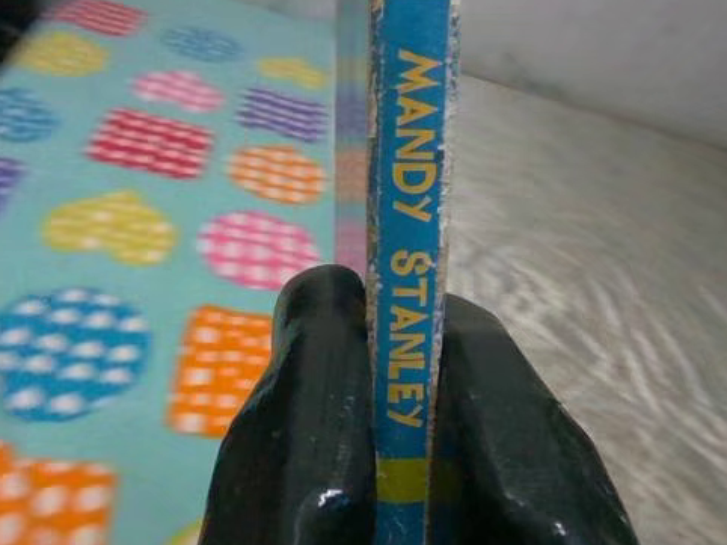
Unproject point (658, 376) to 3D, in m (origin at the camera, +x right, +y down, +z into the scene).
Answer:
(0.330, 0.117, 0.698)

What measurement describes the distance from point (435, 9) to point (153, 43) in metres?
1.004

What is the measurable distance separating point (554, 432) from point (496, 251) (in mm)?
753

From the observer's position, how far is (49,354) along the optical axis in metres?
0.477

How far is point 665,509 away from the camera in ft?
1.803

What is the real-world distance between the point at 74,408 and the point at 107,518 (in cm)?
9.2

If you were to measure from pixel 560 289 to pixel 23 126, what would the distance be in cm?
67.0

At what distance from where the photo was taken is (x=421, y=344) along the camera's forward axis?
67mm

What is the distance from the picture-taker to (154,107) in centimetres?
80.8

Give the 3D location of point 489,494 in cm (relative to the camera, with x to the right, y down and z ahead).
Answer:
(1.2, 2.1, 5.8)

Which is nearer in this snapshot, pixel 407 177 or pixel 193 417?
pixel 407 177

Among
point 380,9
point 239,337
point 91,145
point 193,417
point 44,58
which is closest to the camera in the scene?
point 380,9

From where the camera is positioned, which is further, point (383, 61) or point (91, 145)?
point (91, 145)

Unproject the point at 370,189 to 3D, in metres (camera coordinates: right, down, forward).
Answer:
(0.001, -0.009, 0.065)

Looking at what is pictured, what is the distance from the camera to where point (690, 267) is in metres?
0.928

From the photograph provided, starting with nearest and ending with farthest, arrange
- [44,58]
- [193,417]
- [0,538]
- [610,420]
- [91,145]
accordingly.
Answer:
[0,538] → [193,417] → [610,420] → [91,145] → [44,58]

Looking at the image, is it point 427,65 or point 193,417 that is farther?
point 193,417

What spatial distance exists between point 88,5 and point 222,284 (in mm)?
660

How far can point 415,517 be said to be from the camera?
7.3cm

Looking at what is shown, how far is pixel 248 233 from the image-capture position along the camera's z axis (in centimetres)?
66.9

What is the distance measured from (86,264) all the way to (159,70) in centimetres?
44.0

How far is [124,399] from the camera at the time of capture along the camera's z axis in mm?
466

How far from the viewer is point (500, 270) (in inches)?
30.17
